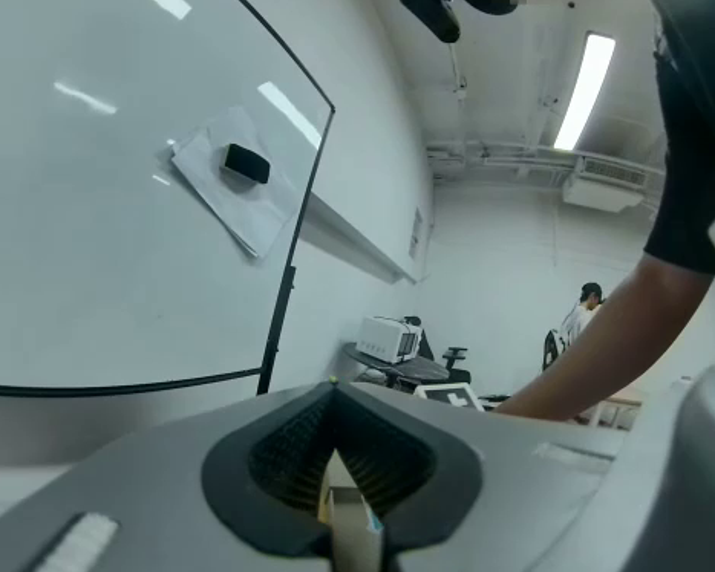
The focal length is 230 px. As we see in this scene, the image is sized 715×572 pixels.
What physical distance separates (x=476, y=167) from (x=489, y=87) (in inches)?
56.58

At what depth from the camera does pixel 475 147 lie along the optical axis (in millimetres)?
2353

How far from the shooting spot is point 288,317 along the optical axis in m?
1.187

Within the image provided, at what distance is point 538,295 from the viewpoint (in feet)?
8.930

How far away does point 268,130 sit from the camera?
0.482 metres

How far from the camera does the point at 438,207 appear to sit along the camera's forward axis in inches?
133.37

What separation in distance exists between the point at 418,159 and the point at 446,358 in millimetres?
2525

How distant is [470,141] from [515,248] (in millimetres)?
1565

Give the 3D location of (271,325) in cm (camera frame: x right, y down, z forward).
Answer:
(-25.1, 11.7, 64.5)

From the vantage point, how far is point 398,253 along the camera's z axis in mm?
2200

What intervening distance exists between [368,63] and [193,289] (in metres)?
1.650

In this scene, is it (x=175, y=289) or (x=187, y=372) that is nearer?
(x=175, y=289)

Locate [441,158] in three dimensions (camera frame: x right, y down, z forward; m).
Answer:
(1.136, -1.674, 2.736)

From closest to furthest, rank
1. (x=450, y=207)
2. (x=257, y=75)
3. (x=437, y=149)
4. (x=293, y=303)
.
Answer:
1. (x=257, y=75)
2. (x=293, y=303)
3. (x=437, y=149)
4. (x=450, y=207)

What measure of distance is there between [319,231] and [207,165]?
926 millimetres

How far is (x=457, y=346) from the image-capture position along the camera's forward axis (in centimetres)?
308.5

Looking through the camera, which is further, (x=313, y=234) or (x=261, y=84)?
(x=313, y=234)

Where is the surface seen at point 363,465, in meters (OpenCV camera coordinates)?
(0.004, 0.075, 0.083)

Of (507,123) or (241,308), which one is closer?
(241,308)

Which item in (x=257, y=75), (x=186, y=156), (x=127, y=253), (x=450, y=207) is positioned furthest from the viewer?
(x=450, y=207)

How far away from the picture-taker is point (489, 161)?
8.278ft

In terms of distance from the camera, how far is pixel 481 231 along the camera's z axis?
3.102 meters

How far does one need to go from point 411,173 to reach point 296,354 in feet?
6.544
